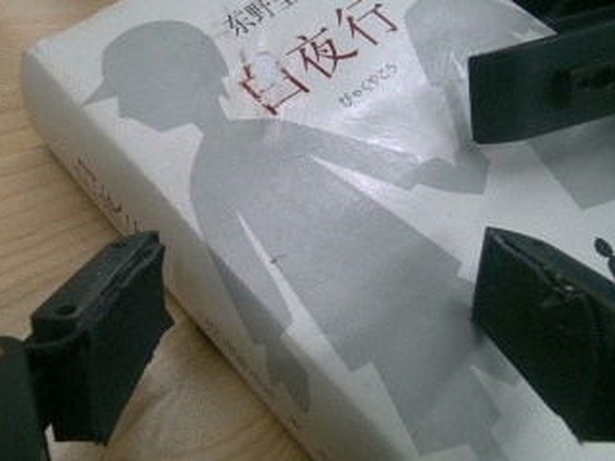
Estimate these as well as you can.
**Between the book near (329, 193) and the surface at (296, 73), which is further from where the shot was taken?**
The surface at (296, 73)

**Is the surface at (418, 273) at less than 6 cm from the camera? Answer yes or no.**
No

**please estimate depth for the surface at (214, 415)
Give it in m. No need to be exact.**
0.12 m

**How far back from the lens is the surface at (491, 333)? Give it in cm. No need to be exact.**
9 cm

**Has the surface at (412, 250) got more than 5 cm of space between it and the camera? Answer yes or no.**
Yes

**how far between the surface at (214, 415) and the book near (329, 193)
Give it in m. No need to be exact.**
0.07 m

